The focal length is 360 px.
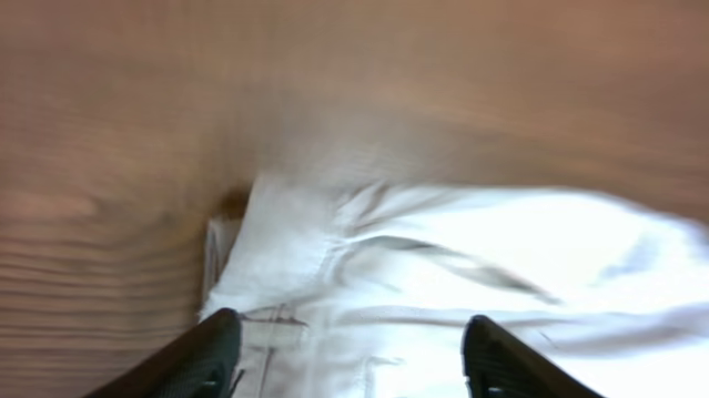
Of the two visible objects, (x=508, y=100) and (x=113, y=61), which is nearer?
(x=113, y=61)

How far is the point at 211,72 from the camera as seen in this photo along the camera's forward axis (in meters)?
0.230

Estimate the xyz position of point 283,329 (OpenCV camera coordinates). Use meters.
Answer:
(-0.043, 0.079, 0.217)

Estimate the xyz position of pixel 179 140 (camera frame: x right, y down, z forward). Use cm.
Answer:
(-10.8, -3.6, 22.2)

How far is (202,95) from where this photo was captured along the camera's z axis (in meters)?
0.227

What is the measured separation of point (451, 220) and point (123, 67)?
22.9 cm

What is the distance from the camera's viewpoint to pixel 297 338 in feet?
0.713

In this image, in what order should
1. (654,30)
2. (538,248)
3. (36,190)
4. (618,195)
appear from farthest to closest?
1. (654,30)
2. (618,195)
3. (538,248)
4. (36,190)

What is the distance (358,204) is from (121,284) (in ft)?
0.491

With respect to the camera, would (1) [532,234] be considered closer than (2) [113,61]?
No

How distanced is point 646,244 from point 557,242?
86 millimetres

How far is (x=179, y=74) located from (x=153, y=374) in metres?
0.212

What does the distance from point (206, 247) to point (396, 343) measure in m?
0.133

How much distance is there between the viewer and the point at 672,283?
29.1cm

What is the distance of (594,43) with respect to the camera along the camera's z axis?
306 mm

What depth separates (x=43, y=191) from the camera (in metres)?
0.203

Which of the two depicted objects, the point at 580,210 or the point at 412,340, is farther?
the point at 580,210

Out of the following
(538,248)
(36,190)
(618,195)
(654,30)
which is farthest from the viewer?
(654,30)

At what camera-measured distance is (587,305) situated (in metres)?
0.270

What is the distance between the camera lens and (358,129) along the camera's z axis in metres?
0.250

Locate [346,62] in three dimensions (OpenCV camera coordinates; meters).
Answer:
(-0.005, -0.095, 0.252)

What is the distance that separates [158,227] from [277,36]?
14.6 centimetres

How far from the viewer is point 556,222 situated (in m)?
0.269
